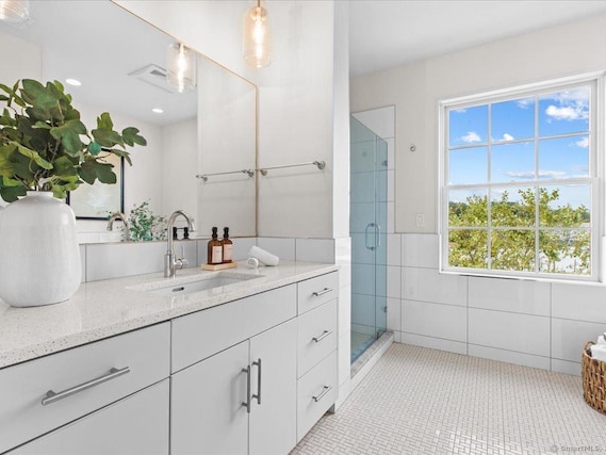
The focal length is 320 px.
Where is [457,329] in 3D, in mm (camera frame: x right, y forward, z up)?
(1305, 2688, -863)

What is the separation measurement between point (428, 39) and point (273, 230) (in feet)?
6.60

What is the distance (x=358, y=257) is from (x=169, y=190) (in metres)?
1.57

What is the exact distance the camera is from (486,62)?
8.59 feet

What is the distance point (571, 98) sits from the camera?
241 cm

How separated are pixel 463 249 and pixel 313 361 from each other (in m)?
1.84

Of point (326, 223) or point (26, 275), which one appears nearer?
point (26, 275)

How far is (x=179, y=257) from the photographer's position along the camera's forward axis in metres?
1.68

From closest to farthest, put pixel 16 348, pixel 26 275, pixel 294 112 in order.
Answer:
pixel 16 348
pixel 26 275
pixel 294 112

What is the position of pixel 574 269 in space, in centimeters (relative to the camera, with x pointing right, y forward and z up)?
(204, 238, -31)

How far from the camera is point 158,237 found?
1.59 m

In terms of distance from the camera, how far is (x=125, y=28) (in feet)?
4.79

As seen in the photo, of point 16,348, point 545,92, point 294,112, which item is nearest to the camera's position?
point 16,348

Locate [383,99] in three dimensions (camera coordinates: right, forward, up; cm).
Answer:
(77, 304, 122)

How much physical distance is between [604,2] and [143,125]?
9.93 ft

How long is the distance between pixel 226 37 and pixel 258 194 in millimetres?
1005

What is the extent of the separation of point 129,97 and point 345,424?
197cm

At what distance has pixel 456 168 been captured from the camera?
280 centimetres

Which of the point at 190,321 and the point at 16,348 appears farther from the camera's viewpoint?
the point at 190,321

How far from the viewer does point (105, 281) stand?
1.29 meters

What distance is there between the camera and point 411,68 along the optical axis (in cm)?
290

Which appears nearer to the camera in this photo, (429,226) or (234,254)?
(234,254)

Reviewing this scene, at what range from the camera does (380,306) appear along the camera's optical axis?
115 inches
